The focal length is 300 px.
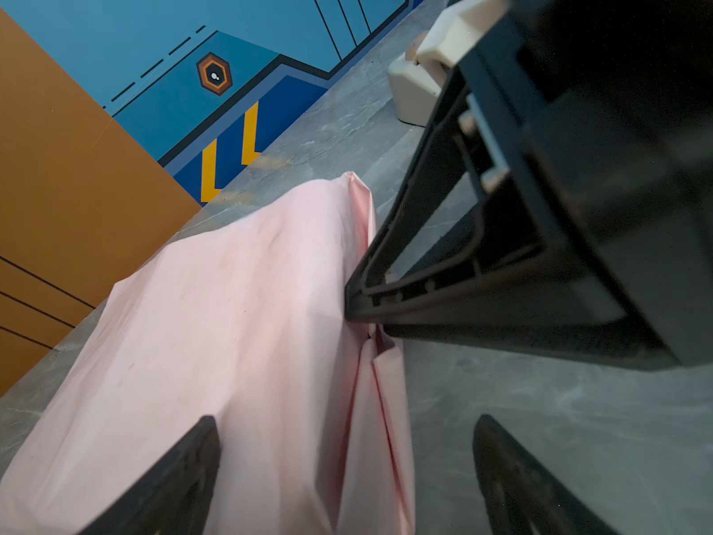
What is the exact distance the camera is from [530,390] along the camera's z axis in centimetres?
13.6

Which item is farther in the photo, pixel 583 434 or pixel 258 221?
pixel 258 221

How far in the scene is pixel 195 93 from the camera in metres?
0.401

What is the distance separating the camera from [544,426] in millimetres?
127

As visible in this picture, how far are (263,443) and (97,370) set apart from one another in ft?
0.415

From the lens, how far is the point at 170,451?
76mm

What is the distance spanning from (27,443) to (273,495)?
0.539ft

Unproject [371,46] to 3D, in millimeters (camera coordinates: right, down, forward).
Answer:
(26, -364, 522)

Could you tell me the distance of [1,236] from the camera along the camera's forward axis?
0.341 metres

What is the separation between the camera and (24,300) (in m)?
0.373

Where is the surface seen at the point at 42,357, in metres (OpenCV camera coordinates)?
(-0.435, 0.116, 0.404)

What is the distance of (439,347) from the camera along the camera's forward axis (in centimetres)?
16.5

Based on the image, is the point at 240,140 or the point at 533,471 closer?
the point at 533,471

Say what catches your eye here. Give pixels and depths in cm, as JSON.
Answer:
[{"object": "paper", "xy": [217, 333], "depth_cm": 13.1}, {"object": "beige tape dispenser", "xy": [412, 92], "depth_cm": 28.0}]

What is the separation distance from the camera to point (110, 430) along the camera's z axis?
12.6 cm

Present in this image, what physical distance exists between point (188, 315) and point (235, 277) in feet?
0.097

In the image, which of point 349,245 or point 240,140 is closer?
point 349,245

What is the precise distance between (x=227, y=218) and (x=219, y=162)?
12.0 cm
